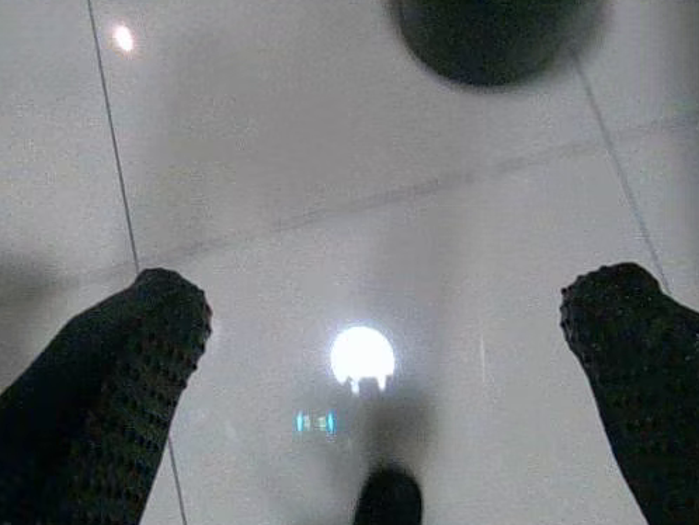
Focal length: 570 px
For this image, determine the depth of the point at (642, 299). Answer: 8.5 cm
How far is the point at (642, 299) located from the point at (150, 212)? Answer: 63.6 cm
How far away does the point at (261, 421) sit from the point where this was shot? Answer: 61.1 cm
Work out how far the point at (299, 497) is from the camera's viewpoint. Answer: 59.6 cm
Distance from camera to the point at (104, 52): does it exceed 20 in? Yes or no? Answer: Yes
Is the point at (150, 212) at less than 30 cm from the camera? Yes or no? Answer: No
